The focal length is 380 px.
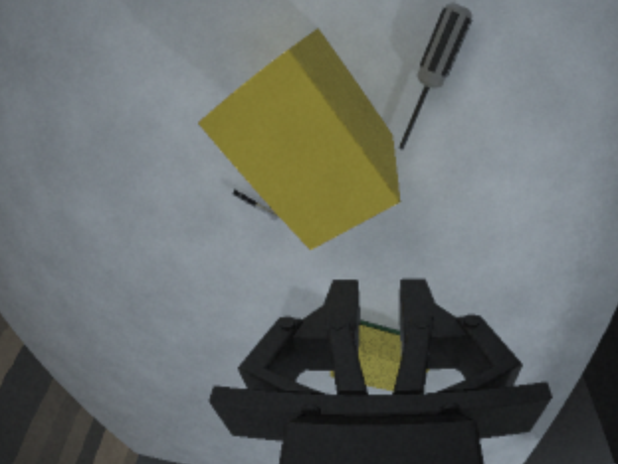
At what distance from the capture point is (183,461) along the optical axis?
74.6cm

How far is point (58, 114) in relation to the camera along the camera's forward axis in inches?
10.80

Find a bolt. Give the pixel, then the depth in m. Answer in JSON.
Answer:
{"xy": [256, 205], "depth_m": 0.289}

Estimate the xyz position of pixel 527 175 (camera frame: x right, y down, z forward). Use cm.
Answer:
(16.1, -4.1, 24.7)

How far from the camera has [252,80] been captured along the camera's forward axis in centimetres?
15.3

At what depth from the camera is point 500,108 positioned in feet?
0.730

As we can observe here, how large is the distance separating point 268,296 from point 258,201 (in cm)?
10.5

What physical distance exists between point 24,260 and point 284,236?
0.363 meters

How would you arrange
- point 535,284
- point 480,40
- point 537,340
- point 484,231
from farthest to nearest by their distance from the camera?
point 537,340, point 535,284, point 484,231, point 480,40

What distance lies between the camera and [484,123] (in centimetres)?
23.1

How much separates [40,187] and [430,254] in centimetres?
38.3

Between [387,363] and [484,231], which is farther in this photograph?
[387,363]

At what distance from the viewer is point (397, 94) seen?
9.08 inches

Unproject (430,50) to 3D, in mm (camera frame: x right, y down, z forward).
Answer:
(69, -107, 198)

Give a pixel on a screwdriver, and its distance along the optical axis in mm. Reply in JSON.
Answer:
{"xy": [440, 54], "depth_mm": 194}

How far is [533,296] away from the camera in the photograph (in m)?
0.318

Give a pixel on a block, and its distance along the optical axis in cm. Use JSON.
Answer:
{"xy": [309, 141], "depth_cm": 16.6}

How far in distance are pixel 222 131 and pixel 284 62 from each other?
1.71 inches

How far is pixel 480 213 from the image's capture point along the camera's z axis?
27.3cm
